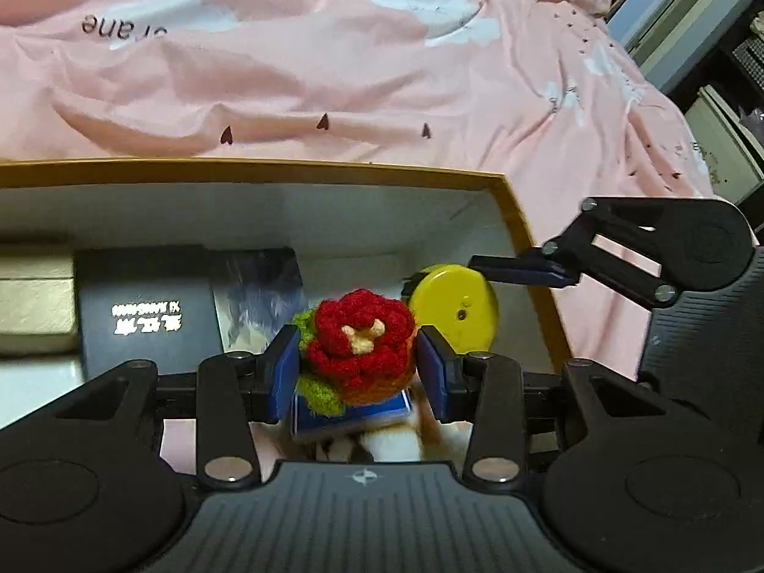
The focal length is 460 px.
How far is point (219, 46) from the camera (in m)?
0.327
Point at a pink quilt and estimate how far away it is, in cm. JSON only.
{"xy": [105, 0], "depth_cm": 32.1}
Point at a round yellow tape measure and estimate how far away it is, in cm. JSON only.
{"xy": [451, 298], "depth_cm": 21.1}
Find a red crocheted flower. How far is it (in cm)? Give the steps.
Pixel: (366, 353)
Edges: (307, 355), (414, 322)
Apparent size = √((414 - 307)² + (355 - 322)²) = 112 px
Actual size ≈ 3.5 cm
Distance = focal length × actual size / apparent size = 460 × 3.5 / 112 = 14.4 cm
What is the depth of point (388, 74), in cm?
41.2
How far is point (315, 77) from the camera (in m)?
0.360
